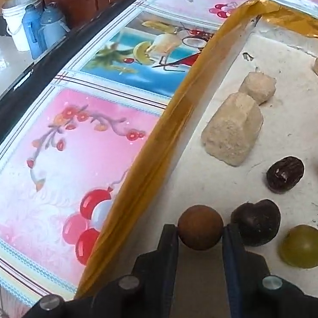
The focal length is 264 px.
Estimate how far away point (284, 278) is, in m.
0.129
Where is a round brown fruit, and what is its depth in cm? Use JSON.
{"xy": [200, 227], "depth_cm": 11.7}
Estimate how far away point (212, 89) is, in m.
0.185
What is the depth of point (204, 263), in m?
0.130
